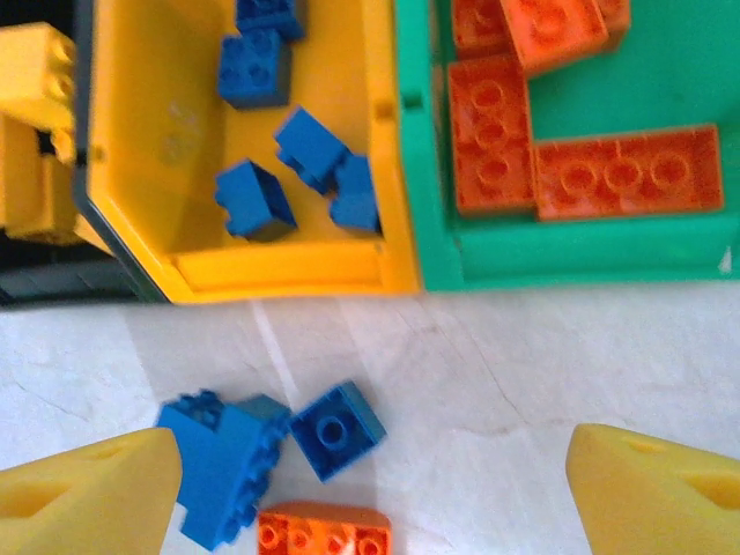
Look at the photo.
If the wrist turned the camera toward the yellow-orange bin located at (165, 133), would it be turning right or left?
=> left
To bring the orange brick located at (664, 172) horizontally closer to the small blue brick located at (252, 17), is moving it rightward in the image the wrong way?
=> yes
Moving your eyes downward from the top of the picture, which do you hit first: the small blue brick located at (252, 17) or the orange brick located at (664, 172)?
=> the small blue brick
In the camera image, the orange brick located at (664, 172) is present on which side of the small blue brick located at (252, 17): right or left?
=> right
